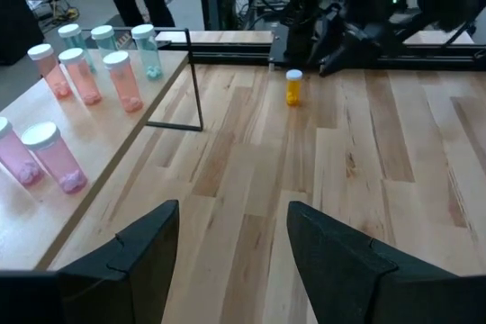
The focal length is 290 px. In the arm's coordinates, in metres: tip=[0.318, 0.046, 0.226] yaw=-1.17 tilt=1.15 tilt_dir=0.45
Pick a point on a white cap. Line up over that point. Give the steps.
White cap: pixel (41, 134)
Spot straight below the gripper: below the image
Offset right in the image ≈ -0.140 m
Offset up in the image ≈ 0.104 m
Image right, in the arm's axes = (cos(yaw), sin(yaw)) = (cos(-1.17), sin(-1.17)) = (0.390, -0.921)
Image up, in the arm's axes = (-sin(yaw), cos(yaw)) = (0.921, 0.390)
Move = offset right × image right + offset up × image up = -0.140 × (0.390, -0.921) + 0.104 × (0.921, 0.390) = (0.041, 0.170) m
Target = tip + move = (0.318, 0.046) + (0.041, 0.170) = (0.359, 0.216) m
Distance to move = √(0.041² + 0.170²) = 0.175 m
Lined up before the move (within 0.02 m)? 0.175 ≥ 0.02, so no
